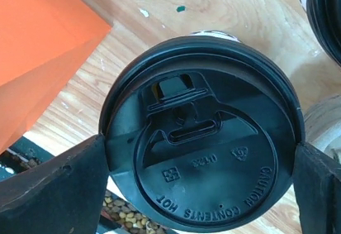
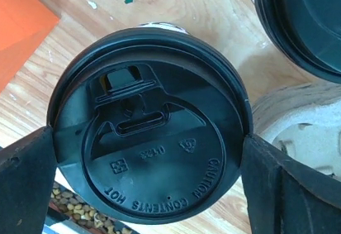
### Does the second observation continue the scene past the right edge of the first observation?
yes

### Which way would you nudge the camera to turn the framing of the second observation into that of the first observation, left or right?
left

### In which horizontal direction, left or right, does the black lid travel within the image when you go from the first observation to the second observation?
left

